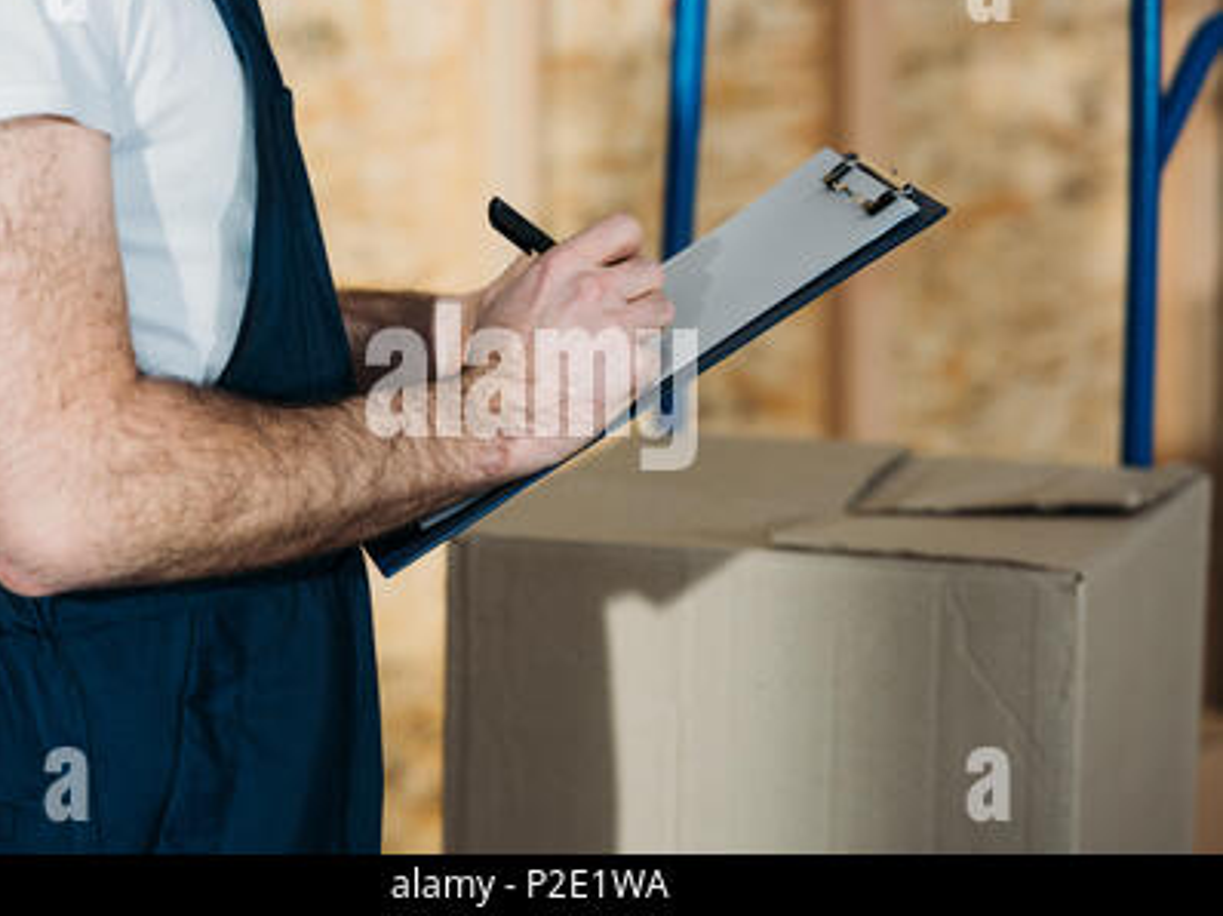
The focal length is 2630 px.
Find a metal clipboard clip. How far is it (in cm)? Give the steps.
Location: (858, 192)
Edges: (831, 173), (908, 195)
Span in the image = √((908 - 831)² + (195 - 173)²) = 80 px
Actual span ≈ 4.1 cm
Depth = focal length · actual span / span in the image = 2630 · 4.1 / 80 = 134.8 cm
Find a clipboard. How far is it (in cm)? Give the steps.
Location: (735, 293)
Edges: (379, 570), (889, 176)
Span in the image = √((889 - 379)² + (570 - 176)²) = 644 px
Actual span ≈ 33.3 cm
Depth = focal length · actual span / span in the image = 2630 · 33.3 / 644 = 136.0 cm
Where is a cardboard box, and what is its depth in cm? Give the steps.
Location: (828, 656)
Edges: (453, 668), (1196, 643)
Span in the image = √((1196 - 453)² + (668 - 643)²) = 743 px
Actual span ≈ 44.0 cm
Depth = focal length · actual span / span in the image = 2630 · 44.0 / 743 = 155.7 cm
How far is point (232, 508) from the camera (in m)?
1.228
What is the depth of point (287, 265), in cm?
133.0
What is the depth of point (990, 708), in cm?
147.1
